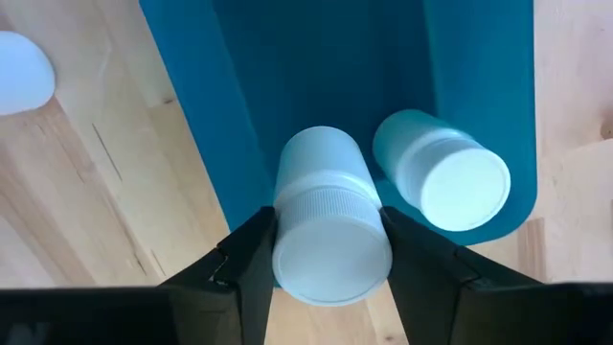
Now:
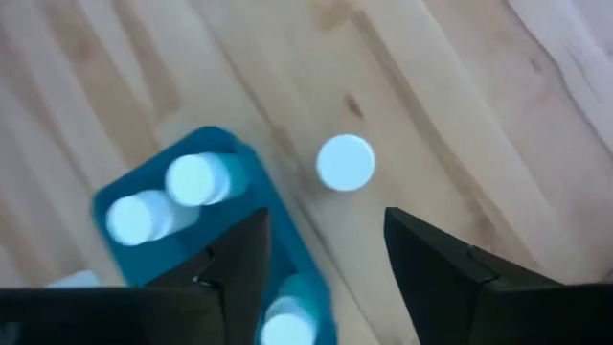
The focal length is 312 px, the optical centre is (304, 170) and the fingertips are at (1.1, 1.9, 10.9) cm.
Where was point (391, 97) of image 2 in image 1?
out of view
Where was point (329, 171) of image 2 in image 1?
out of view
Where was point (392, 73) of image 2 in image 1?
out of view
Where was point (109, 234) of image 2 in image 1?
out of view
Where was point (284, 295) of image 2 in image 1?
[439, 130]
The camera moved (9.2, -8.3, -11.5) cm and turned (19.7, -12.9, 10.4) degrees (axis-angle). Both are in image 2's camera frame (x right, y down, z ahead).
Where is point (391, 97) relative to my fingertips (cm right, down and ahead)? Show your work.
In image 1: out of view, so can't triangulate
Depth ~ 26.0 cm
Right of the camera = (x - centre x) * depth / focal length = (391 - 304) * 26.0 / 312 = 7.2 cm
Down from the camera = (y - centre y) * depth / focal length = (97 - 170) * 26.0 / 312 = -6.1 cm
From the fingertips = (right, down, depth) - fingertips = (7.2, -6.1, 26.0) - (1.1, 1.9, 10.9) = (6.1, -8.0, 15.1) cm
Would the fingertips close on that exact spot? no
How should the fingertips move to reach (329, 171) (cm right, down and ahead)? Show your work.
In image 1: out of view, so can't triangulate
Depth ~ 20.2 cm
Right of the camera = (x - centre x) * depth / focal length = (329 - 304) * 20.2 / 312 = 1.6 cm
Down from the camera = (y - centre y) * depth / focal length = (171 - 170) * 20.2 / 312 = 0.1 cm
From the fingertips = (right, down, depth) - fingertips = (1.6, 0.1, 20.2) - (1.1, 1.9, 10.9) = (0.5, -1.8, 9.3) cm
Would the fingertips close on that exact spot? no
